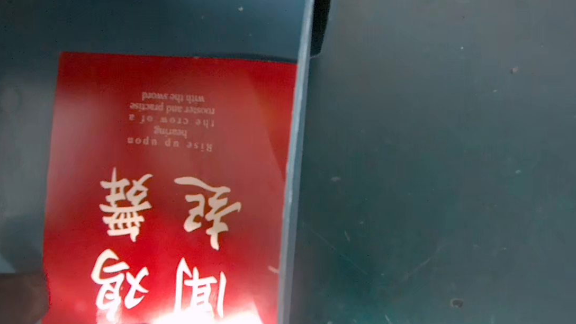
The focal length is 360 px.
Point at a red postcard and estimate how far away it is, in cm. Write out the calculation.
Position in the image: (170, 130)
Endpoints: (44, 245), (279, 262)
Size in the image = √((279 - 44)² + (262 - 245)²) = 236 px
Physical size ≈ 9.7 cm
Depth = focal length × physical size / size in the image = 360 × 9.7 / 236 = 14.8 cm
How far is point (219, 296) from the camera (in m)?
0.138
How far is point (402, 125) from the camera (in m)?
0.144
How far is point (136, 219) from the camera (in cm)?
14.3
